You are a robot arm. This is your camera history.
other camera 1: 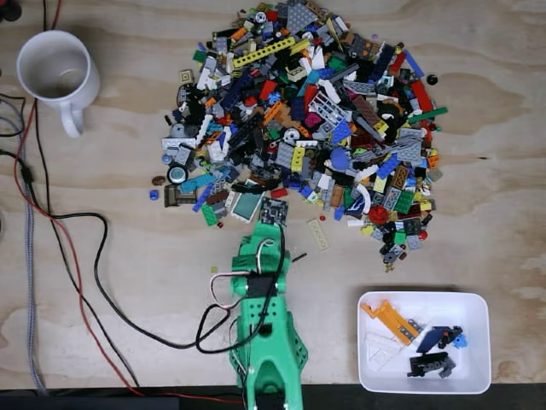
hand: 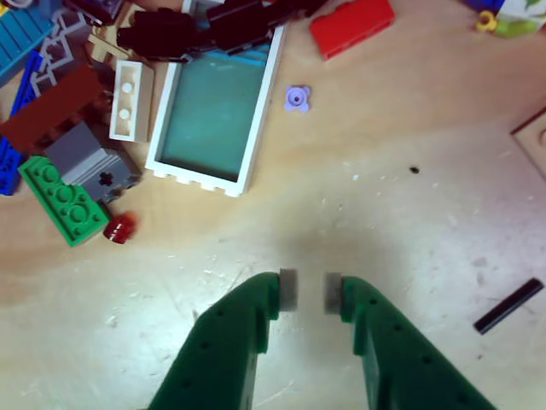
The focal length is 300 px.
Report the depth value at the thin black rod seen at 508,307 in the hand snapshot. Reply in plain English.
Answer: From where the picture was taken, the thin black rod seen at 508,307 in the hand snapshot is about 15.1 centimetres away.
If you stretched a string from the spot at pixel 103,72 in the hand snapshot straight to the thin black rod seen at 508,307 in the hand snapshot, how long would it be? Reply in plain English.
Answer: As the crow flies, the spot at pixel 103,72 in the hand snapshot to the thin black rod seen at 508,307 in the hand snapshot is 24.7 centimetres.
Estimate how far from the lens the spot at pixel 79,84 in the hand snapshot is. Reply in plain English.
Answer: The range from the camera to the spot at pixel 79,84 in the hand snapshot is 15.5 centimetres.
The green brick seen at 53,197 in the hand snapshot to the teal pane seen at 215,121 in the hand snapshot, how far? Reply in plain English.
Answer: The estimated distance from the teal pane seen at 215,121 in the hand snapshot to the green brick seen at 53,197 in the hand snapshot is 10.2 centimetres.
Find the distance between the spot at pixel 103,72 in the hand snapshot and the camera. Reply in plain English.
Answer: The z-distance from the camera to the spot at pixel 103,72 in the hand snapshot is 16.2 centimetres.
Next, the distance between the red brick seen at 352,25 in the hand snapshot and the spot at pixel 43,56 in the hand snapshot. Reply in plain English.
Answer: The actual distance between the red brick seen at 352,25 in the hand snapshot and the spot at pixel 43,56 in the hand snapshot is close to 17.0 centimetres.
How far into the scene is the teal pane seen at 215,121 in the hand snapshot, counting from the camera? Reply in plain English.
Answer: The range from the camera to the teal pane seen at 215,121 in the hand snapshot is 16.3 centimetres.
